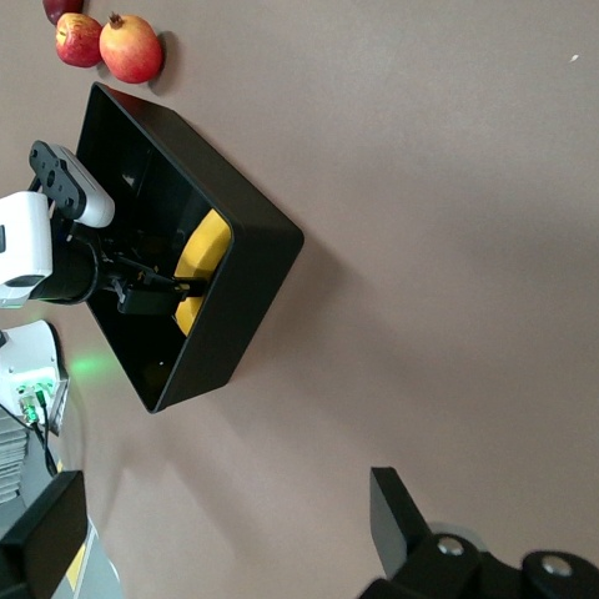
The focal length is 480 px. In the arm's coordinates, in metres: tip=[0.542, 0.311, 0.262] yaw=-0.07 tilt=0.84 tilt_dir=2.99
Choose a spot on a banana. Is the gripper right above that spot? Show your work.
Banana: pixel (204, 243)
Where the gripper would land: (517, 368)
Error right in the picture ≈ -0.300 m
Error up in the picture ≈ 0.101 m
Picture right, in the arm's axes = (cos(yaw), sin(yaw)) = (cos(-0.07), sin(-0.07)) = (0.998, -0.070)
Picture up, in the arm's axes = (-sin(yaw), cos(yaw)) = (0.070, 0.998)
Move = error right * picture right + error up * picture up = -0.300 * (0.998, -0.070) + 0.101 * (0.070, 0.998) = (-0.292, 0.122) m
Target = tip + move = (0.542, 0.311) + (-0.292, 0.122) = (0.250, 0.433) m
Distance to move = sqrt((-0.292)^2 + 0.122^2) = 0.316 m
Lined up (within 0.02 m)? 0.316 >= 0.02, so no
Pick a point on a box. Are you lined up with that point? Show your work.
Box: pixel (257, 275)
Where the gripper would land: (517, 368)
Error right in the picture ≈ -0.215 m
Error up in the picture ≈ 0.067 m
Picture right, in the arm's axes = (cos(yaw), sin(yaw)) = (cos(-0.07), sin(-0.07)) = (0.998, -0.070)
Picture up, in the arm's axes = (-sin(yaw), cos(yaw)) = (0.070, 0.998)
Move = error right * picture right + error up * picture up = -0.215 * (0.998, -0.070) + 0.067 * (0.070, 0.998) = (-0.210, 0.082) m
Target = tip + move = (0.542, 0.311) + (-0.210, 0.082) = (0.332, 0.393) m
Distance to move = sqrt((-0.210)^2 + 0.082^2) = 0.225 m
Lined up (within 0.02 m)? 0.225 >= 0.02, so no
